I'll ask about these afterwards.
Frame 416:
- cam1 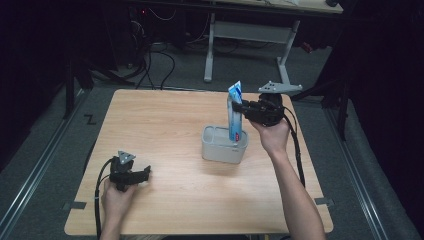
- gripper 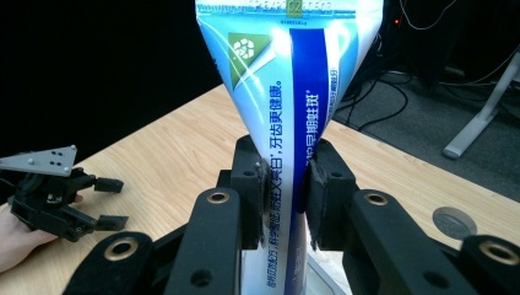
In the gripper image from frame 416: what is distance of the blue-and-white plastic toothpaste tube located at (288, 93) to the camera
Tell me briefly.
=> 77 millimeters from the camera.
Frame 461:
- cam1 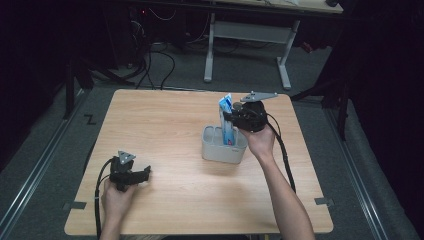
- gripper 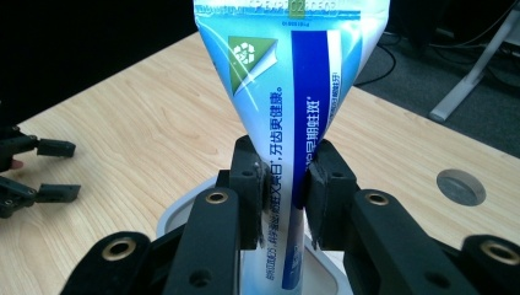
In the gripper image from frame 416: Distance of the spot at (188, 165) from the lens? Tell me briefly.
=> Around 477 millimeters.
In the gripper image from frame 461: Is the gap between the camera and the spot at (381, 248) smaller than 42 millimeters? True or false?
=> false
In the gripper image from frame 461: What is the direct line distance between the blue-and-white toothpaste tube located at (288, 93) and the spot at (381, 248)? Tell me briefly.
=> 45 millimeters or so.
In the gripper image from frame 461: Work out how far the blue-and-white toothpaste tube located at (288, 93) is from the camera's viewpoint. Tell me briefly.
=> Around 75 millimeters.
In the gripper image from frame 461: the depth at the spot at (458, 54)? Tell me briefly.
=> Maybe 1525 millimeters.
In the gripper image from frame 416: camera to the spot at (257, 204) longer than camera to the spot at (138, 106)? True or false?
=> false
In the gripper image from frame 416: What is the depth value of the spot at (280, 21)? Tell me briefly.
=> The depth is 72 millimeters.
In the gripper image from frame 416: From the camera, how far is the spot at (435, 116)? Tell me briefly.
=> 1443 millimeters or so.
